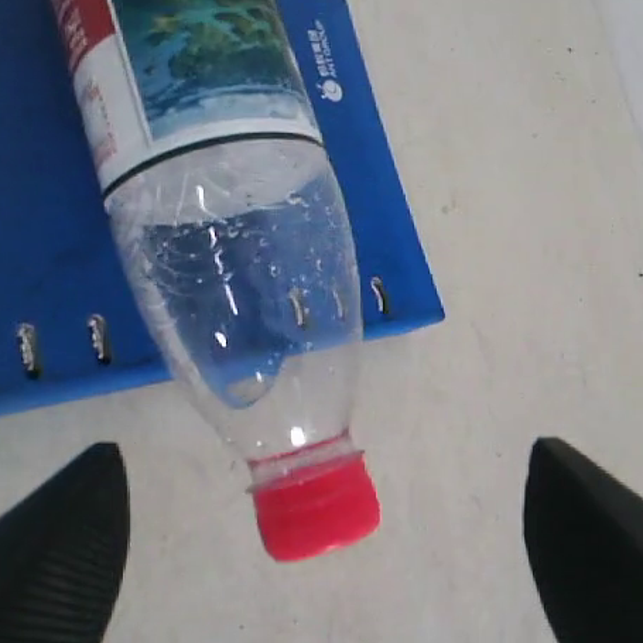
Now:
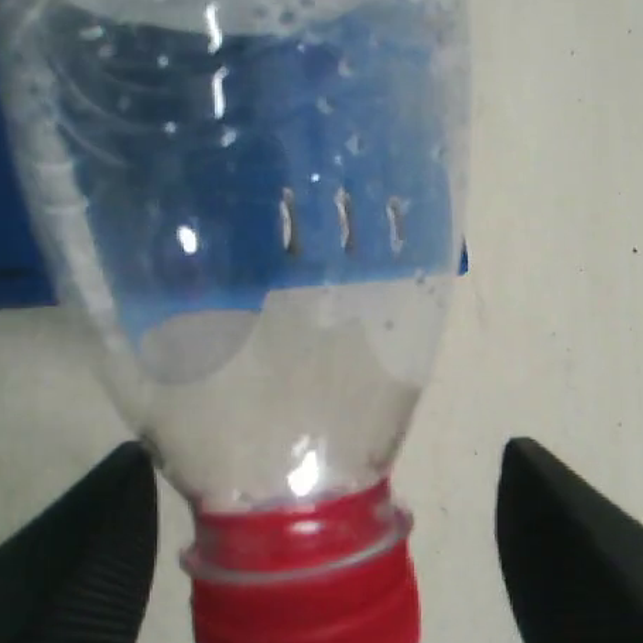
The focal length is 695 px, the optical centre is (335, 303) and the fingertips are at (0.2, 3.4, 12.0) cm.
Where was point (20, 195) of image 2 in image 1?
[144, 323]
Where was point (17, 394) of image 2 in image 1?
[158, 435]
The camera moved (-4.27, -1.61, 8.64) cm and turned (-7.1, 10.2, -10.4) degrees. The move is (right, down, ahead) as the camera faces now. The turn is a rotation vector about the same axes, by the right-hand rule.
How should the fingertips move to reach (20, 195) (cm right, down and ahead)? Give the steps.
Same point in image 1: (144, 323)
Lens distortion: small, but there's too little parallax to triangulate reliably
Estimated depth ≈ 11.2 cm
Right of the camera = (x − centre x) × depth ÷ focal length = (20 − 335) × 11.2 ÷ 695 = -5.1 cm
Down from the camera = (y − centre y) × depth ÷ focal length = (195 − 303) × 11.2 ÷ 695 = -1.7 cm
From the fingertips = (right, down, depth) − fingertips = (-5.1, -1.7, 11.2) − (0.2, 3.4, 12.0) = (-5.3, -5.1, -0.8) cm
Would the fingertips close on that exact spot? no
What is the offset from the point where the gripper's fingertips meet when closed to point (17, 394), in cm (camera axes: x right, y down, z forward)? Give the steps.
Same point in image 1: (158, 435)
Lens distortion: small
With the camera's turn undone = (158, 435) rotated by (7.1, -10.2, 10.4) degrees = (8, 306)
Parallax in y = 306 − 394 = -88 px
Pixels from centre = 306 − 303 = 3 px
Depth = (focal length × move down − pixels from centre × move ahead) ÷ parallax = (695 × (-1.61) − 3 × 8.64) ÷ (-88) = (-1118.95 − 25.92) ÷ (-88) = -1144.87 ÷ (-88) = 13.0 cm
Right of the camera = (x − centre x) × depth ÷ focal length = (17 − 335) × 13.0 ÷ 695 = -5.9 cm
Down from the camera = (y − centre y) × depth ÷ focal length = (394 − 303) × 13.0 ÷ 695 = 1.7 cm
From the fingertips = (right, down, depth) − fingertips = (-5.9, 1.7, 13.0) − (0.2, 3.4, 12.0) = (-6.1, -1.7, 1.0) cm
Would the fingertips close on that exact spot? no
